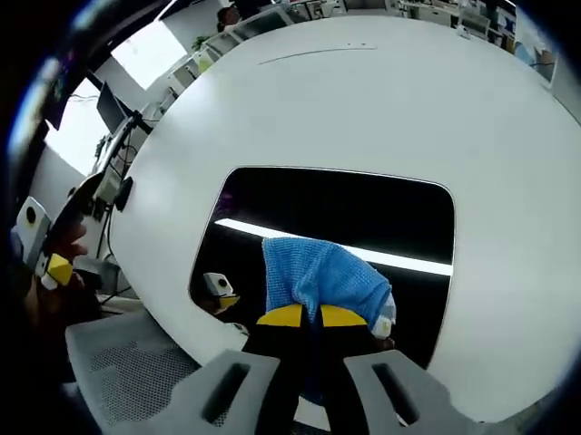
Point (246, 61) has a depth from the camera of 16.4 inches.
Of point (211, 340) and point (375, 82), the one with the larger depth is point (375, 82).
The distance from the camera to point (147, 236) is 9.6 inches.
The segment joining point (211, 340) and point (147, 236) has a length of 8.4 inches.
